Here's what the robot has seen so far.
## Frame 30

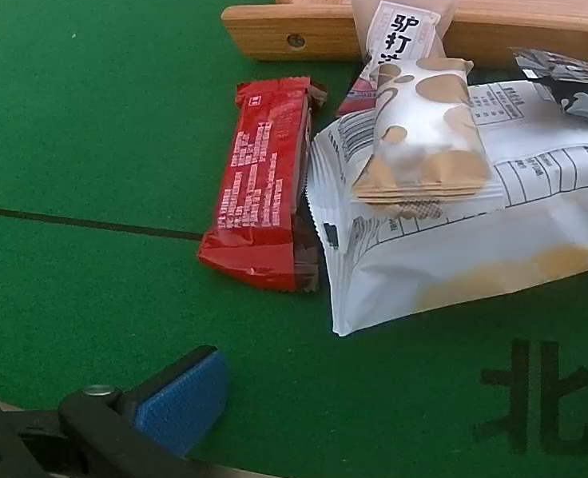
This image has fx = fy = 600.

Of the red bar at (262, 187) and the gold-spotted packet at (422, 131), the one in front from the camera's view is the gold-spotted packet.
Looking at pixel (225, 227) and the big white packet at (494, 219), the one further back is pixel (225, 227).
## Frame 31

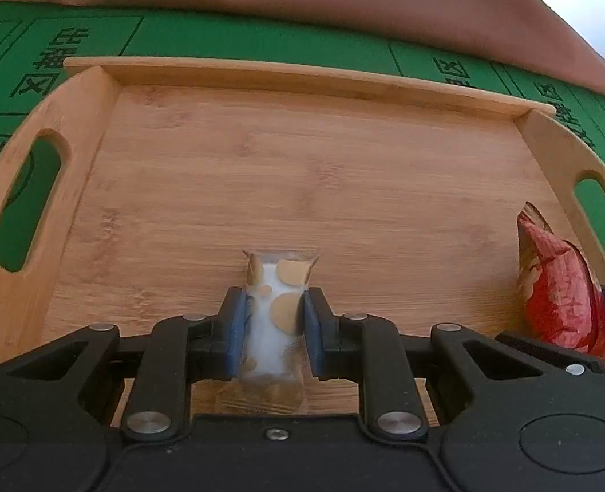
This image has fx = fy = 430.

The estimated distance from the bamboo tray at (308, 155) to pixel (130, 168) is 100 mm.
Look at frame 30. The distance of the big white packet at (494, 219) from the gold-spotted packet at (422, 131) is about 27 mm.
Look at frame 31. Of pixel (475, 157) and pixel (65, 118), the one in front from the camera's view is pixel (65, 118).
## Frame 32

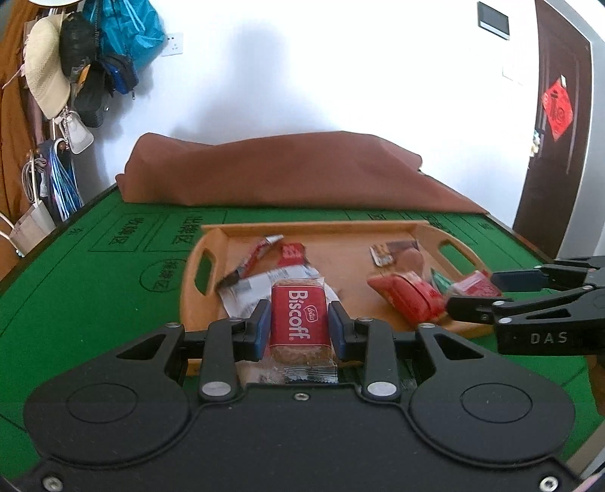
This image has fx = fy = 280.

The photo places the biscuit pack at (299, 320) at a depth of 152 mm.
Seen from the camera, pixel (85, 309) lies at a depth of 263 mm.
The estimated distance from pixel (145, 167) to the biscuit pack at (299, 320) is 519 mm.
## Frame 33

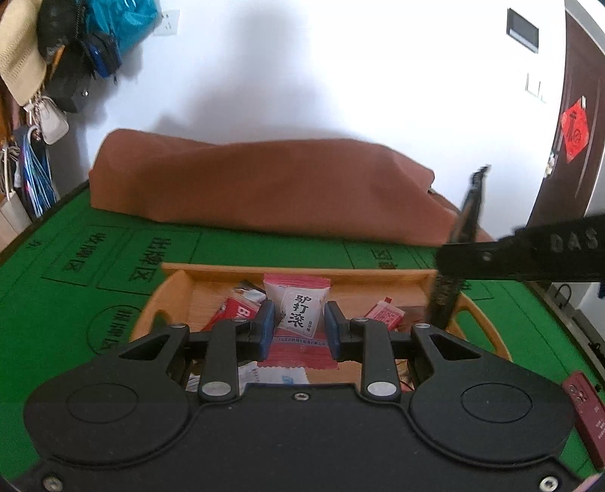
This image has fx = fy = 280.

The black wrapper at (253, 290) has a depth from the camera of 310 mm.
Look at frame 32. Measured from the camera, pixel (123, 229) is 457 mm away.
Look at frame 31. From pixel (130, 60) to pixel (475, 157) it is 239 mm.
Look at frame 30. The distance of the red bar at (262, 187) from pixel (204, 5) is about 171 mm.
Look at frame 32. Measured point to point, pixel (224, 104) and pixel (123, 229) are 660 mm apart.
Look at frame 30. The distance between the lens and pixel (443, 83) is 154 mm.
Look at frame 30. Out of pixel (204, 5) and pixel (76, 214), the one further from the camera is pixel (204, 5).
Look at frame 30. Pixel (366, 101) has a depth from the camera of 211 mm.
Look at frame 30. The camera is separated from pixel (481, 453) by 139 mm.
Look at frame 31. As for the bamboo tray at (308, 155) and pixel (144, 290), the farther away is the bamboo tray at (308, 155).
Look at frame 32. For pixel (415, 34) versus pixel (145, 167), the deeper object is pixel (415, 34).
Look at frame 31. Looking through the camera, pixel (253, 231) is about 204 mm away.
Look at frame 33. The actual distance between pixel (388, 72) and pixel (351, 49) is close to 143 mm.
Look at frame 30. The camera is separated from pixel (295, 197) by 186 mm.
